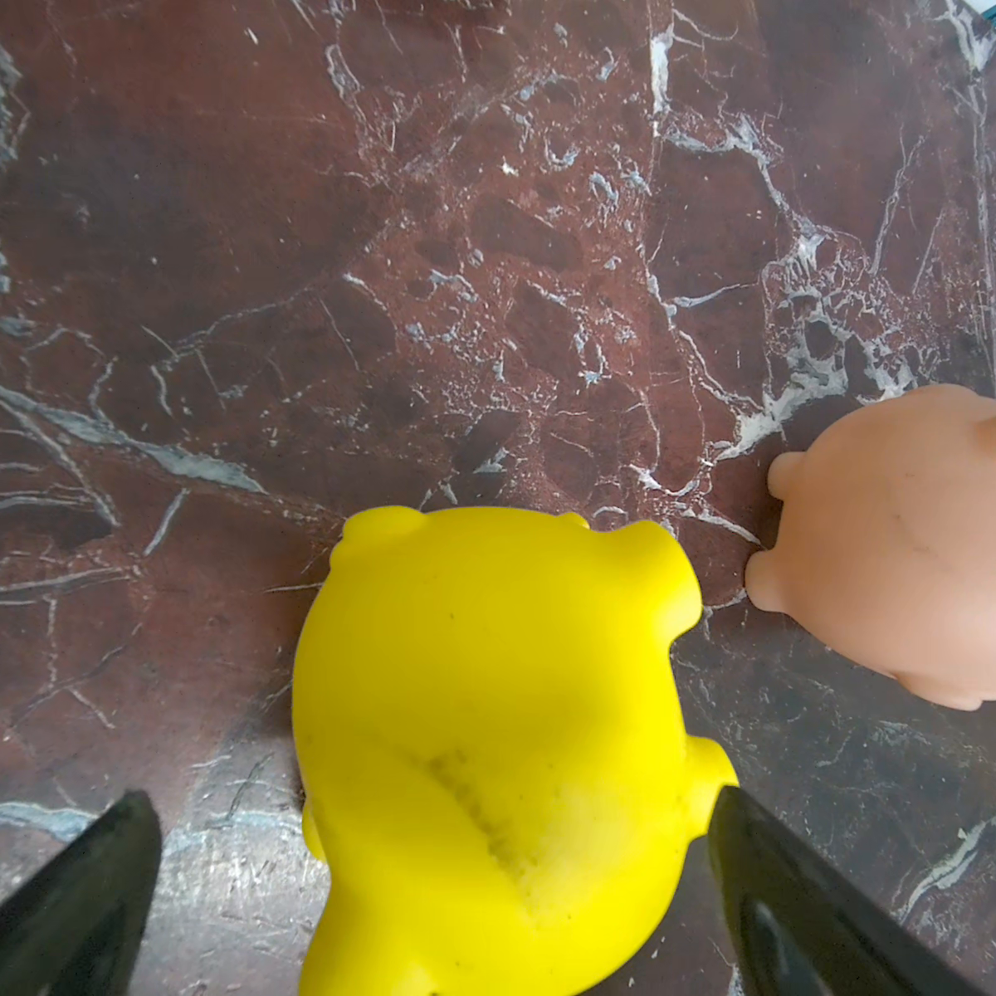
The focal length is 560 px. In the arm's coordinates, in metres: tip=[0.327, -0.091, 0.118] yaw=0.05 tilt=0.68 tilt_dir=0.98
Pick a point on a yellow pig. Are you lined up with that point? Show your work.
Yellow pig: pixel (490, 733)
Spot straight below the gripper: (371, 749)
Offset right in the picture ≈ 0.021 m
Offset up in the picture ≈ 0.005 m
Picture right, in the arm's axes = (cos(yaw), sin(yaw)) = (cos(0.05), sin(0.05)) = (0.999, 0.050)
Picture up, in the arm's axes = (-sin(yaw), cos(yaw)) = (-0.050, 0.999)
Move = offset right × picture right + offset up × picture up = 0.021 × (0.999, 0.050) + 0.005 × (-0.050, 0.999) = (0.021, 0.006) m
Goal = tip + move = (0.327, -0.091) + (0.021, 0.006) = (0.348, -0.085) m
Length of the move = √(0.021² + 0.006²) = 0.022 m
Lined up (within 0.02 m)? 0.022 ≥ 0.02, so no
